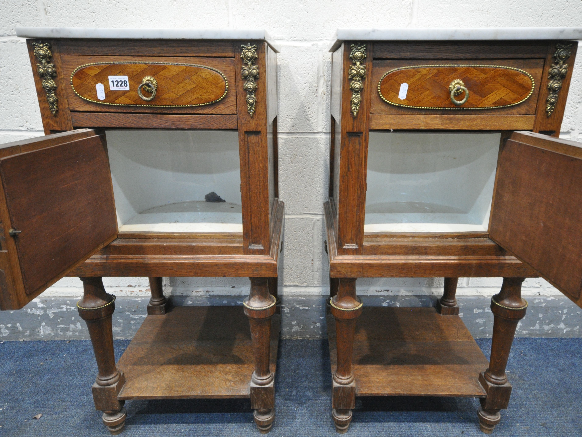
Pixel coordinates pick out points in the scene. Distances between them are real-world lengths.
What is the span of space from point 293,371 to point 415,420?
463 mm

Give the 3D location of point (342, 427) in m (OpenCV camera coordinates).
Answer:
(0.16, 0.64, 1.28)

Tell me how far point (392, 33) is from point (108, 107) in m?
0.66

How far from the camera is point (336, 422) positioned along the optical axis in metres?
1.28

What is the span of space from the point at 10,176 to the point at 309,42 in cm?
104

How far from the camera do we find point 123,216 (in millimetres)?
1187

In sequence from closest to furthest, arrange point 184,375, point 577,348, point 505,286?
1. point 505,286
2. point 184,375
3. point 577,348

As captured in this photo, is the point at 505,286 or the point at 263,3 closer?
the point at 505,286

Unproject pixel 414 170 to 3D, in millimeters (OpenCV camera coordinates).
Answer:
(408, -158, 1356)

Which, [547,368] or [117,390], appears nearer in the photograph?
[117,390]

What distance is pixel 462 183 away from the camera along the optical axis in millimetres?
1259

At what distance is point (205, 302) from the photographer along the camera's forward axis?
5.81 ft

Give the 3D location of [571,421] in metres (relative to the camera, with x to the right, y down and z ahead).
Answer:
(0.90, 0.65, 1.30)

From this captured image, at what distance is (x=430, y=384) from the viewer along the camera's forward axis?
4.15 feet

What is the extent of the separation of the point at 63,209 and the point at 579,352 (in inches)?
74.7

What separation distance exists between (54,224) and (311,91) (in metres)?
0.96

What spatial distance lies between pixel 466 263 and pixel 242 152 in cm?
64

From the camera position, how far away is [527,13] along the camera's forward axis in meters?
1.39

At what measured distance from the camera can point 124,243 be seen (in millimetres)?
1096

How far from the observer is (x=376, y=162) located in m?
1.34

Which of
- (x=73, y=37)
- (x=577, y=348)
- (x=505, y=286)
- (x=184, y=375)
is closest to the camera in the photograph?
(x=73, y=37)

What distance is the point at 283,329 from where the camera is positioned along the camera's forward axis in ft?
5.79
